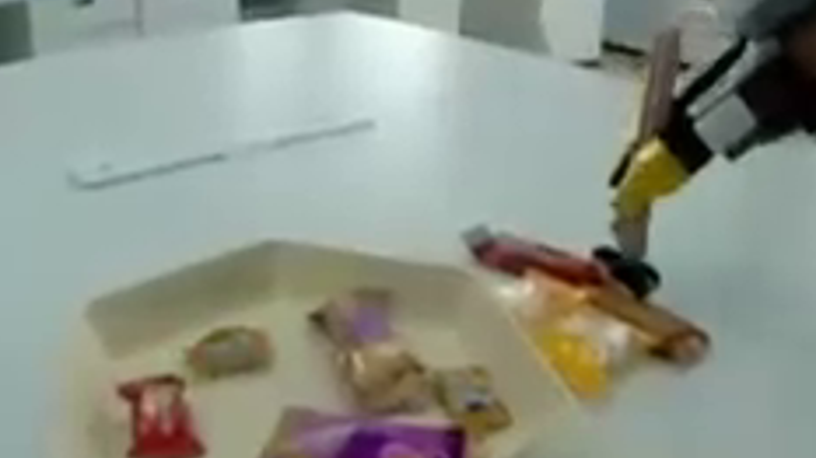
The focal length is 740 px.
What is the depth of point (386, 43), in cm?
111.0
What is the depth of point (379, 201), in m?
0.549
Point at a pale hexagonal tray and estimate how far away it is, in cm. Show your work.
Pixel: (134, 330)
Edge pixels: (70, 368), (586, 446)
Size in the image = sqrt((586 - 70)^2 + (446 - 368)^2) = 522 px
Real size: about 22.8 cm
Distance from the camera = focal length * real size / size in the image = 740 * 22.8 / 522 = 32.3 cm
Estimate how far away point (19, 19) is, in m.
2.269
